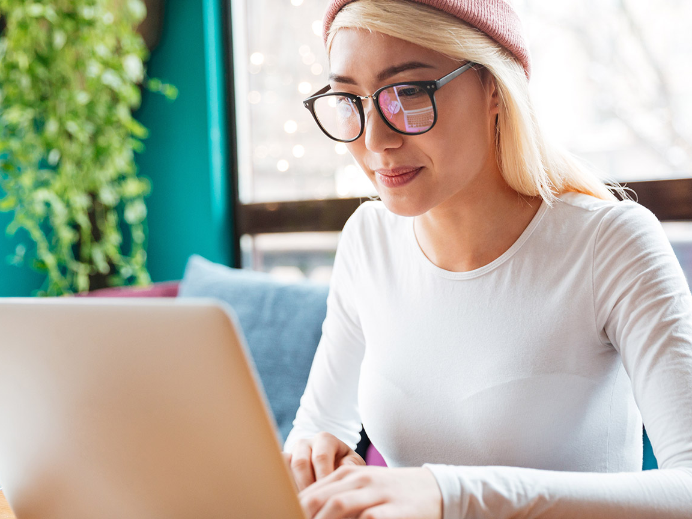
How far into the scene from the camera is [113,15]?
2599mm

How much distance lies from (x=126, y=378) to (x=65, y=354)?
0.22 ft

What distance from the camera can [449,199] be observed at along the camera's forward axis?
3.35ft

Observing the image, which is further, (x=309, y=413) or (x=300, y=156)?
(x=300, y=156)

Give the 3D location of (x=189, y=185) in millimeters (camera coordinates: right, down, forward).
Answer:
(-629, -296, 2822)

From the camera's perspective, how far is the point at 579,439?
0.91 meters

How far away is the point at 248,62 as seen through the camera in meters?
2.79

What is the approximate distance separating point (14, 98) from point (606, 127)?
2.04 m

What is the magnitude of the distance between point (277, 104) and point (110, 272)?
1.10 meters

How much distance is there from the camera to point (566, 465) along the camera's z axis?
3.00ft

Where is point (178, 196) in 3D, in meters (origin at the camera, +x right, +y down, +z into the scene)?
(-0.68, -0.26, 2.87)

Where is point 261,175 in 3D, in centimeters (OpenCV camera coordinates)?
(-34, -34, 280)

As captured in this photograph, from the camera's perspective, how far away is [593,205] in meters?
0.96

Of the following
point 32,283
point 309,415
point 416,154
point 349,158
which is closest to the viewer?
point 416,154

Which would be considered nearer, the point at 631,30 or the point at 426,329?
the point at 426,329

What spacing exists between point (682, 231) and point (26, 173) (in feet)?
7.37

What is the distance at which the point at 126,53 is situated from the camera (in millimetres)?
2669

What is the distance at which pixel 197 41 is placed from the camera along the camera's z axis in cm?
273

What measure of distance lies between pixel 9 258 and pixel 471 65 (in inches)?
103

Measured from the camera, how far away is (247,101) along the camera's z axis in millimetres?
2811

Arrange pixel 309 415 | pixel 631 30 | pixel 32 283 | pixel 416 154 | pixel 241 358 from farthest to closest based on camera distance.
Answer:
1. pixel 32 283
2. pixel 631 30
3. pixel 309 415
4. pixel 416 154
5. pixel 241 358

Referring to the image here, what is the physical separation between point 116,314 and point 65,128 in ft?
7.61

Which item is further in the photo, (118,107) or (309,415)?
(118,107)
